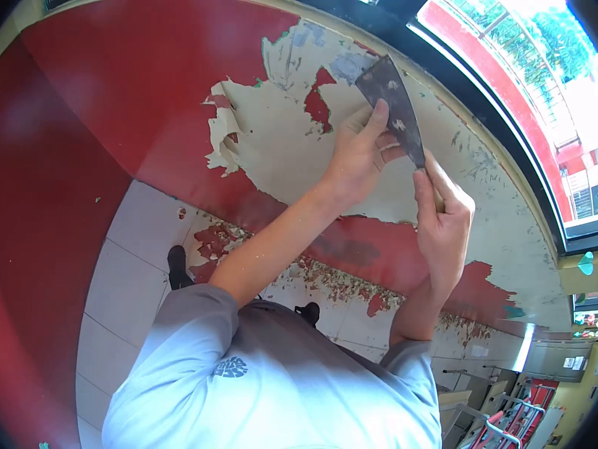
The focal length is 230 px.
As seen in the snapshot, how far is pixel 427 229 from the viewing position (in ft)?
0.68

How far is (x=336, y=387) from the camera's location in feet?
0.73

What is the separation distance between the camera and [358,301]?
5.082ft

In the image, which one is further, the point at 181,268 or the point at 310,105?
the point at 181,268

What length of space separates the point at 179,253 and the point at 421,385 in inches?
53.35

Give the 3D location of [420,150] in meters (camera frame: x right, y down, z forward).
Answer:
(0.125, -0.075, 0.202)

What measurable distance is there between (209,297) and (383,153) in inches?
11.45

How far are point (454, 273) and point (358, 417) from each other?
19.3cm

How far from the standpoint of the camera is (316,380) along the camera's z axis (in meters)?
0.23

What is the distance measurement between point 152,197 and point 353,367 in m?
1.46

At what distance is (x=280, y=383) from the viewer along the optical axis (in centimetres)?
20.1

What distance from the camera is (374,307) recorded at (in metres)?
1.55

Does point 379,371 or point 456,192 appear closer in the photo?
point 456,192

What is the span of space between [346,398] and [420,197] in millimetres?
237

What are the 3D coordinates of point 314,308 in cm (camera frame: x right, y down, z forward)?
(10.2, 55.6, 144.6)

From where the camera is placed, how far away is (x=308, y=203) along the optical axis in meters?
0.27

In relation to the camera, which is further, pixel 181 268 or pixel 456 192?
pixel 181 268

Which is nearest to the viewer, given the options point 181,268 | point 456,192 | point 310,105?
point 456,192

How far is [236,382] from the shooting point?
0.18m

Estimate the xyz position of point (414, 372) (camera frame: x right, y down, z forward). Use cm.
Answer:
(18.2, 22.9, 26.8)

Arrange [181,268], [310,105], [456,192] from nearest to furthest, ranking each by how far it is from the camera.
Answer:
[456,192] < [310,105] < [181,268]

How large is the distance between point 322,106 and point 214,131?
0.20m

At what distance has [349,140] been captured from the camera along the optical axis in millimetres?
236
